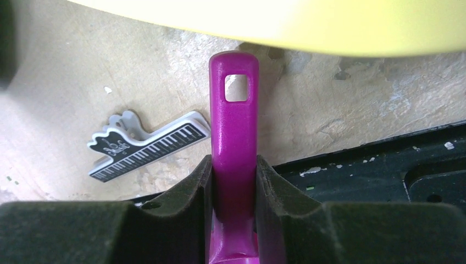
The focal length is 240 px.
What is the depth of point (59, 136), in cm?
23.4
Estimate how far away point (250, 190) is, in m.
0.123
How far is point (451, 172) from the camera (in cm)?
11.5
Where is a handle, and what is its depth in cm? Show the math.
Position in the image: (233, 115)
Opposite edges: (212, 157), (255, 157)
Size in pixels = 255 - 212 = 43 px
Real size ≈ 2.1 cm
Distance from the camera = focal length · real size / size in pixels = 240 · 2.1 / 43 = 11.7 cm
